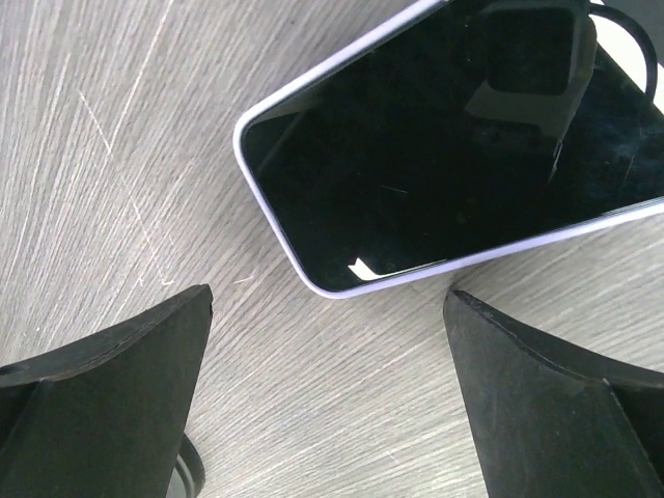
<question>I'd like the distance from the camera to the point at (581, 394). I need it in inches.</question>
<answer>2.6 inches</answer>
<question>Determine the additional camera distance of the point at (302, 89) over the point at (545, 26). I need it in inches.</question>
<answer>1.1 inches</answer>
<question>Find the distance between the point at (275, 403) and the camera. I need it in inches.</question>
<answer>8.5 inches</answer>
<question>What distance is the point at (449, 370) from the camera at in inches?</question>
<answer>6.6 inches</answer>
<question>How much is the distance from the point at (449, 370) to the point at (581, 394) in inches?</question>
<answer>4.1 inches</answer>
